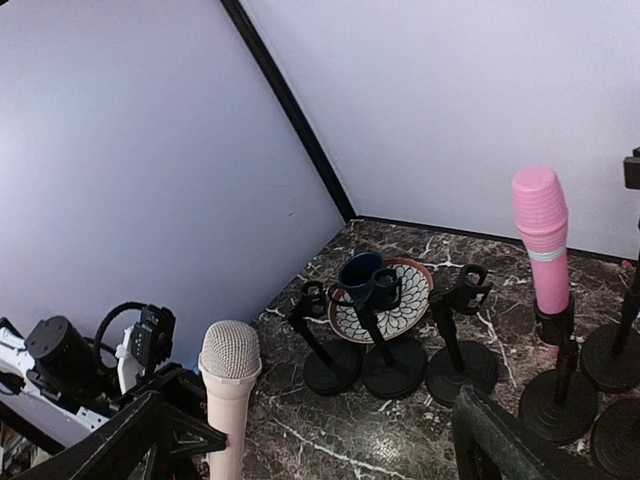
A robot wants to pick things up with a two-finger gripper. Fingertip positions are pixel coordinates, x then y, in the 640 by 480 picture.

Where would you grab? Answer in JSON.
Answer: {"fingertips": [[383, 316], [402, 267]]}

